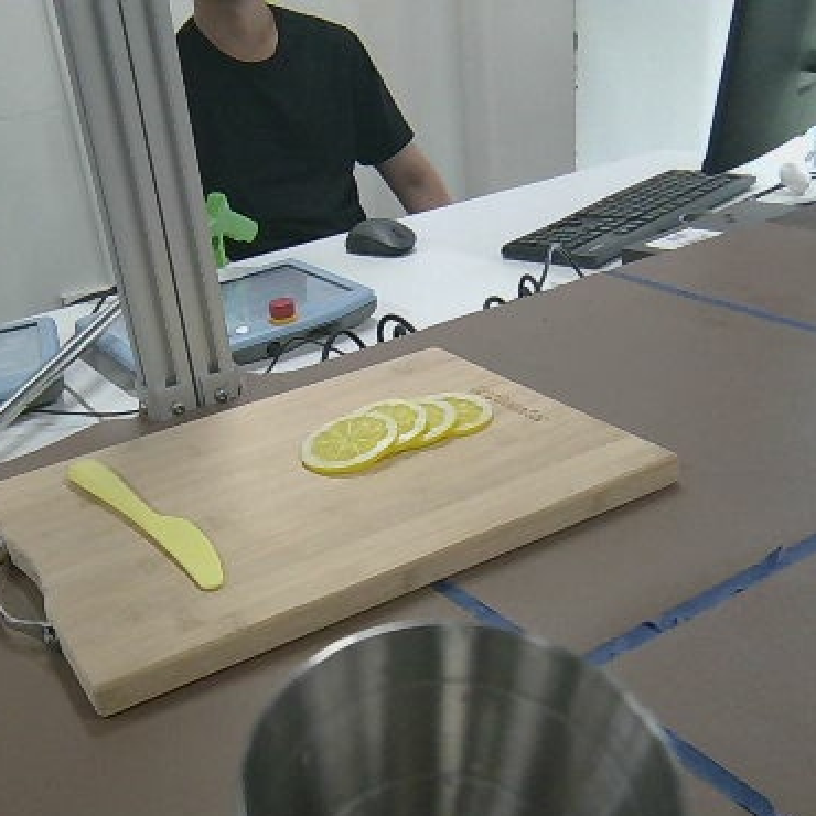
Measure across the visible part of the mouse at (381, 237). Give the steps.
Real span ≈ 9.6 cm
Edges: (347, 237), (415, 237)
Span in the image = 415 − 347 = 68 px
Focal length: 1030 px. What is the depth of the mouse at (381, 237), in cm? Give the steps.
Depth = focal length × real span / span in the image = 1030 × 9.6 / 68 = 145.4 cm
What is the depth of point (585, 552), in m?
0.51
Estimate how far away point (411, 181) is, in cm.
192.8
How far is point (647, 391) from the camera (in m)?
0.67
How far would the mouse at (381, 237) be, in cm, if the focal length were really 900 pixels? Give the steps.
Depth = focal length × real span / span in the image = 900 × 9.6 / 68 = 127.1 cm
